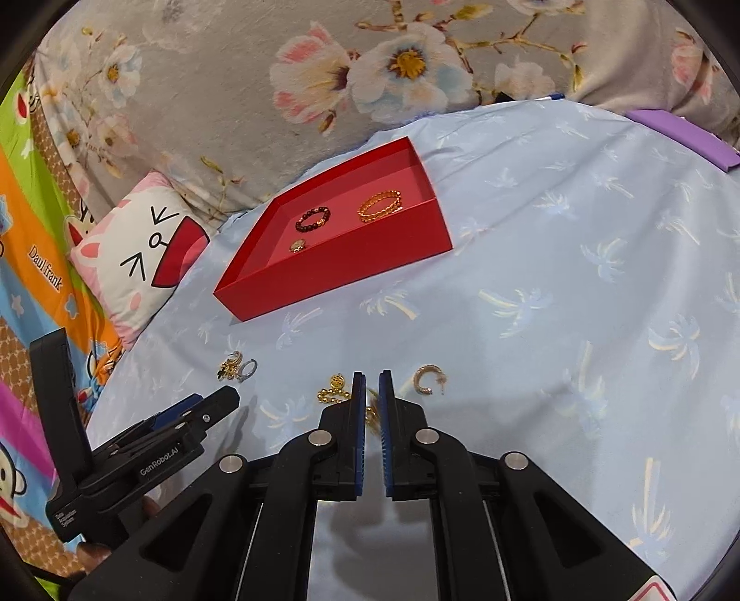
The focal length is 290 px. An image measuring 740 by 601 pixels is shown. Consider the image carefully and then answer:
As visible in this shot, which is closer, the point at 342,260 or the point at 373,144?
the point at 342,260

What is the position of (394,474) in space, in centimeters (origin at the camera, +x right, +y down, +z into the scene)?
(0.6, 4.3, 6.7)

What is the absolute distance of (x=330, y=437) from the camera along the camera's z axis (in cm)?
7.8

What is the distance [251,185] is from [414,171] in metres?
0.421

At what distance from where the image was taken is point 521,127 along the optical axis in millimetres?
309

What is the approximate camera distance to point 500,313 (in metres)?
0.169

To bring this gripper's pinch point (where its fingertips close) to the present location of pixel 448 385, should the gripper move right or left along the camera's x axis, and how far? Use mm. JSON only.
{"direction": "right", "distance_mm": 42}

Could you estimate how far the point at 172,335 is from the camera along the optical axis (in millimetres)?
388

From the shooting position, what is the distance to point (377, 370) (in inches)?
7.16

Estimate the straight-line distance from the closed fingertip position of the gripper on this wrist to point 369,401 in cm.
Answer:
4.3

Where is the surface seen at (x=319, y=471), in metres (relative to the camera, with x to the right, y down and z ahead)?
(-0.014, 0.044, 0.069)

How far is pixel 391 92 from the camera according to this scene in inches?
16.47

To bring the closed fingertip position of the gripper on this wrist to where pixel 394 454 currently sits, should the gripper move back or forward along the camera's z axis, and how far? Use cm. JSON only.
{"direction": "back", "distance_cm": 5.6}

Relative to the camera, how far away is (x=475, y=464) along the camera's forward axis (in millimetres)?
70

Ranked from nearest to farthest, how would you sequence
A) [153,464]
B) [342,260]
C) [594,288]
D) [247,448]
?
[153,464]
[594,288]
[247,448]
[342,260]

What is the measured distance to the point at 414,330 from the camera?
0.191m

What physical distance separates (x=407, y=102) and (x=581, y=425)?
560mm

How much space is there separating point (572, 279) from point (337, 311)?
184 mm

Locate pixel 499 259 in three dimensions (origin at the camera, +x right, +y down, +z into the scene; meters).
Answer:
(0.095, -0.039, 0.198)

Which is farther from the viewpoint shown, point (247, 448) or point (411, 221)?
point (411, 221)

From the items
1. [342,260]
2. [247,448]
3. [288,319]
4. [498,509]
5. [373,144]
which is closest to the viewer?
[498,509]

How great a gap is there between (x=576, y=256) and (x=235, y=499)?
23.0 cm

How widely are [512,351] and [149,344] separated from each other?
1.906 ft

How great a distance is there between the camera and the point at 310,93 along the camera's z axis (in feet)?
1.370

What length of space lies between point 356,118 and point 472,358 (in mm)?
520

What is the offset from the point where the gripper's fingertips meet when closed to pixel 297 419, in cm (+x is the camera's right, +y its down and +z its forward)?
(-5.2, 3.7, 5.1)

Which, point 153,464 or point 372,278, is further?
point 372,278
